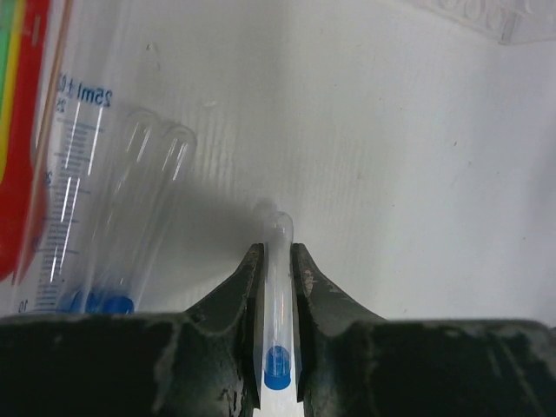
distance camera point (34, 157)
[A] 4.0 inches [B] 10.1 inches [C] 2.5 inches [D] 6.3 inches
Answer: A
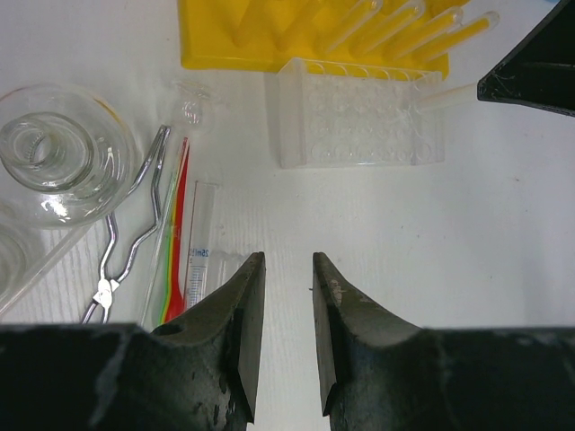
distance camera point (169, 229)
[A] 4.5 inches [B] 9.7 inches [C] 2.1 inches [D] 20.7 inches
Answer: B
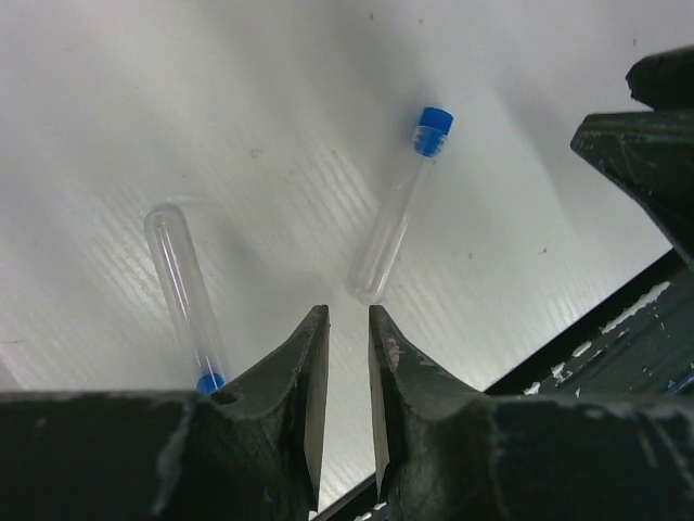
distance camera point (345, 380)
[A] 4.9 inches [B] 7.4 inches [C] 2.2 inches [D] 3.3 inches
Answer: B
